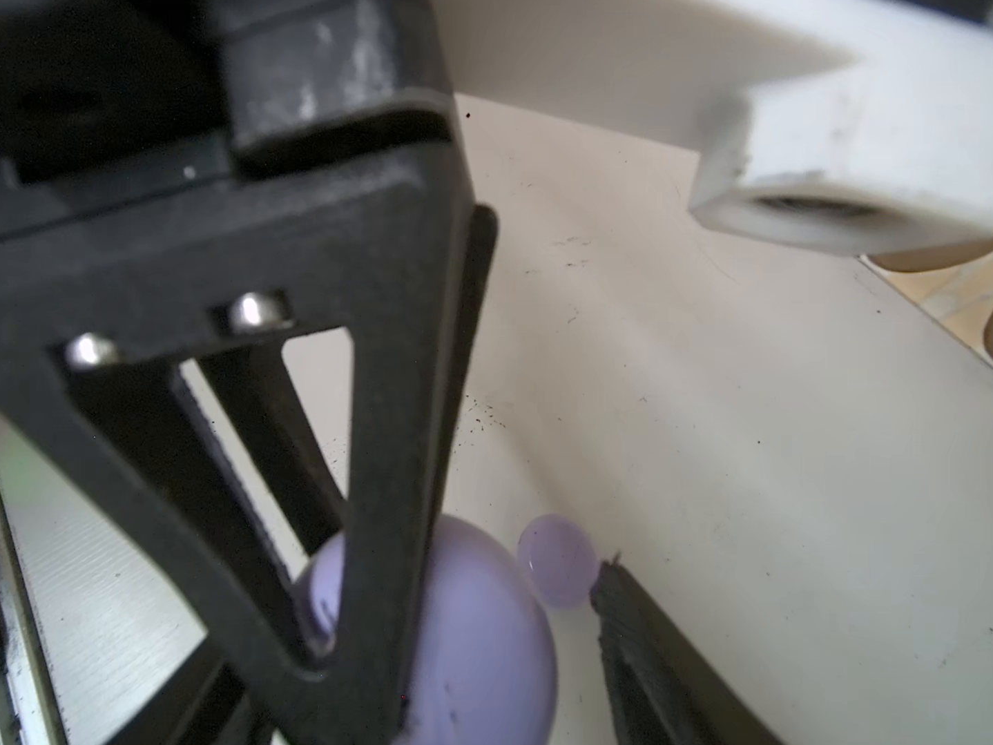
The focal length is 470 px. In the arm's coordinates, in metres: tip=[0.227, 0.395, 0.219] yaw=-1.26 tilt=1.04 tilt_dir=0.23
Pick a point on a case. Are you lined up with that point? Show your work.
Case: at (481, 643)
Where the gripper would land if lowered vertically: (438, 594)
Gap right in the picture ≈ 0.005 m
Gap up in the picture ≈ -0.008 m
Picture right, in the arm's axes = (cos(yaw), sin(yaw)) = (cos(-1.26), sin(-1.26)) = (0.306, -0.952)
Picture up, in the arm's axes = (-sin(yaw), cos(yaw)) = (0.952, 0.306)
Move = gap right * picture right + gap up * picture up = 0.005 * (0.306, -0.952) + (-0.008) * (0.952, 0.306) = (-0.006, -0.007) m
Target = tip + move = (0.227, 0.395) + (-0.006, -0.007) = (0.221, 0.388) m
Distance to move = sqrt((-0.006)^2 + (-0.007)^2) = 0.009 m
Lined up (within 0.02 m)? 0.009 < 0.02, so yes
